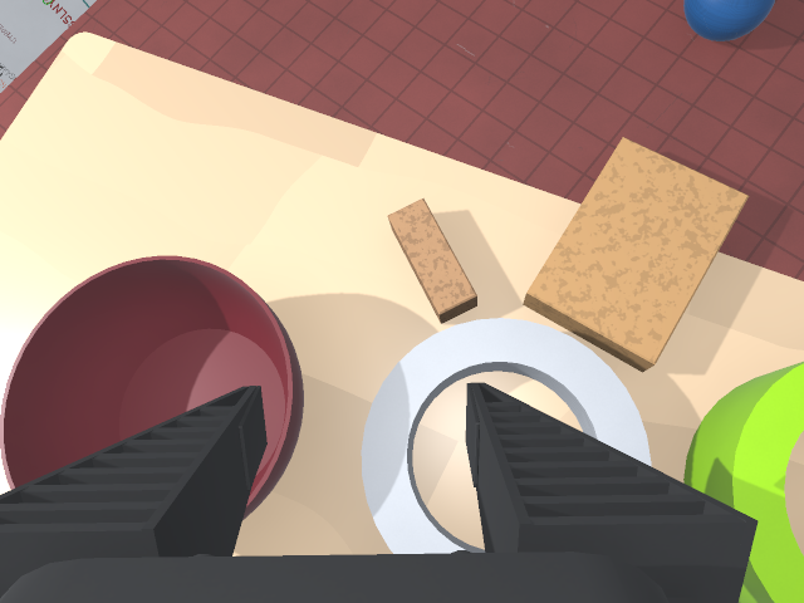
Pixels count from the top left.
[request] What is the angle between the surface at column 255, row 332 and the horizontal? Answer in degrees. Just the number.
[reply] 55
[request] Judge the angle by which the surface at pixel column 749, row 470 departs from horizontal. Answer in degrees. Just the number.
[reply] 0
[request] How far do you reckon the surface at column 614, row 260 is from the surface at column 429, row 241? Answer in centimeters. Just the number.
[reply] 8.1
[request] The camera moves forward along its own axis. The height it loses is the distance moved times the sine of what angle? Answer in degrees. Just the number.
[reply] 73
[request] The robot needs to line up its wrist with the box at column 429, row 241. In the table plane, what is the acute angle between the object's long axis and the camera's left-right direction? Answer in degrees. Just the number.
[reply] 64
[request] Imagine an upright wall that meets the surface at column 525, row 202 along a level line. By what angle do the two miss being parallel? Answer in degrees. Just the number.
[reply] 90
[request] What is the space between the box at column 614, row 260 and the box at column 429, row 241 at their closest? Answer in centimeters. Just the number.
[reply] 2.1
